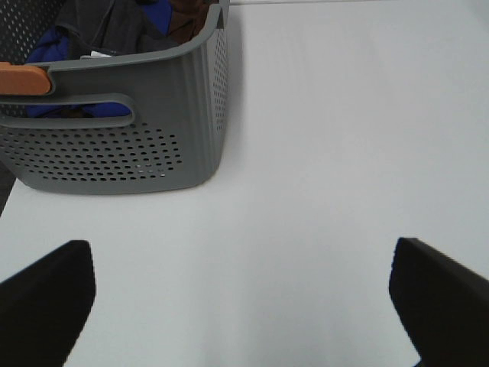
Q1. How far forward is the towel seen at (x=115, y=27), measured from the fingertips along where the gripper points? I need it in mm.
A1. 406

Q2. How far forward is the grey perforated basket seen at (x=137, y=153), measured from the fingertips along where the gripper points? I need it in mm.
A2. 243

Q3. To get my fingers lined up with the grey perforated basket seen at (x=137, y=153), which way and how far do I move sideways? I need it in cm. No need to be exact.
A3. 10 to the left

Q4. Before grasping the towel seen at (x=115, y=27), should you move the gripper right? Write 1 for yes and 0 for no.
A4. 0

